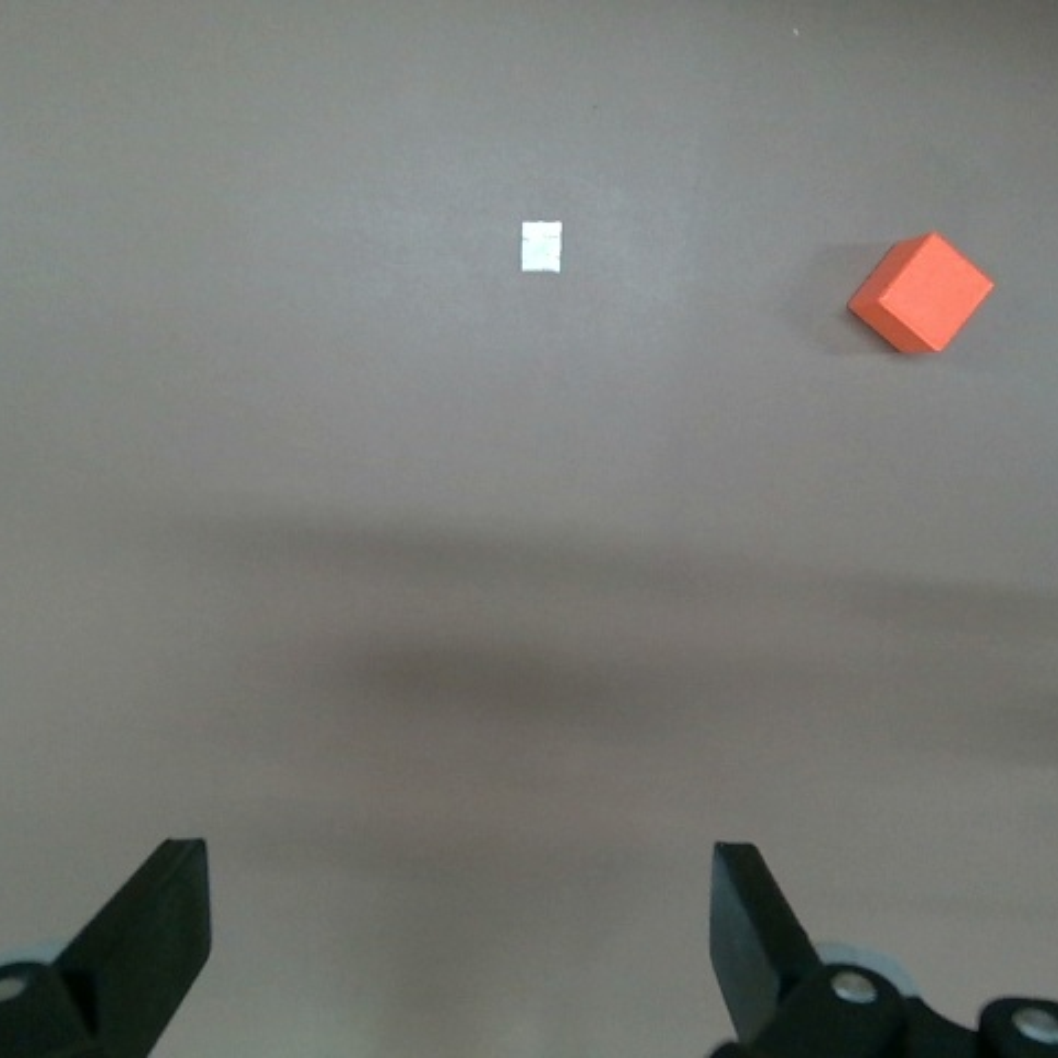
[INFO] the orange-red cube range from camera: 488 mm.
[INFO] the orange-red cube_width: 61 mm.
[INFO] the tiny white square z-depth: 526 mm.
